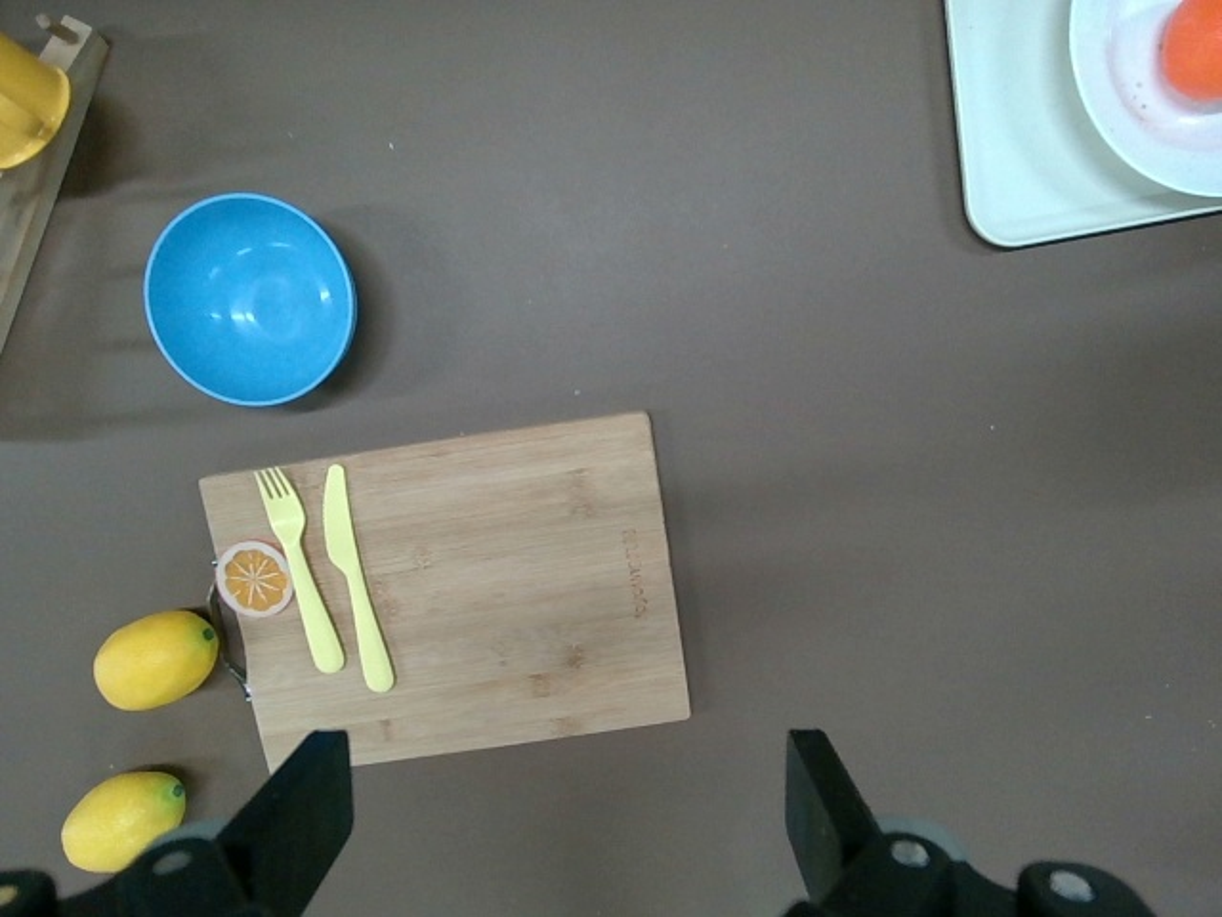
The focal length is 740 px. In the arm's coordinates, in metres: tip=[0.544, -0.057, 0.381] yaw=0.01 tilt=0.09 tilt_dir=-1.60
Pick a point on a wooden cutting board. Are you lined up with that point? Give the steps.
Wooden cutting board: pixel (516, 554)
Where the gripper would land: (604, 458)
Error right in the image ≈ -0.066 m
Error up in the image ≈ -0.069 m
Image right, in the arm's axes = (cos(yaw), sin(yaw)) = (cos(0.01), sin(0.01)) = (1.000, 0.010)
Image up, in the arm's axes = (-sin(yaw), cos(yaw)) = (-0.010, 1.000)
Move = error right × image right + error up × image up = -0.066 × (1.000, 0.010) + (-0.069) × (-0.010, 1.000) = (-0.065, -0.070) m
New position = tip + move = (0.544, -0.057) + (-0.065, -0.070) = (0.479, -0.127) m
Length of the move = √((-0.065)² + (-0.070)²) = 0.096 m
Lined up (within 0.02 m)? 0.096 ≥ 0.02, so no
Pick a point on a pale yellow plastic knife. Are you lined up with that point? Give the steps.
Pale yellow plastic knife: pixel (337, 516)
Where the gripper would land: (604, 458)
Error right in the image ≈ -0.194 m
Error up in the image ≈ -0.038 m
Image right, in the arm's axes = (cos(yaw), sin(yaw)) = (cos(0.01), sin(0.01)) = (1.000, 0.010)
Image up, in the arm's axes = (-sin(yaw), cos(yaw)) = (-0.010, 1.000)
Move = error right × image right + error up × image up = -0.194 × (1.000, 0.010) + (-0.038) × (-0.010, 1.000) = (-0.194, -0.040) m
New position = tip + move = (0.544, -0.057) + (-0.194, -0.040) = (0.350, -0.097) m
Length of the move = √((-0.194)² + (-0.040)²) = 0.198 m
Lined up (within 0.02 m)? 0.198 ≥ 0.02, so no
